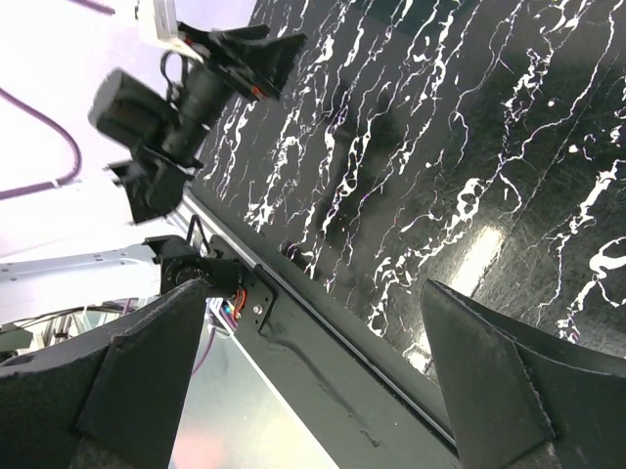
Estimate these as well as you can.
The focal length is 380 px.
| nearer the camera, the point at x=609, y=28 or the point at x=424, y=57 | The point at x=609, y=28 |
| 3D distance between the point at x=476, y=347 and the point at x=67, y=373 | 0.091 meters |
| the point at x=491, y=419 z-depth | 0.090 meters |
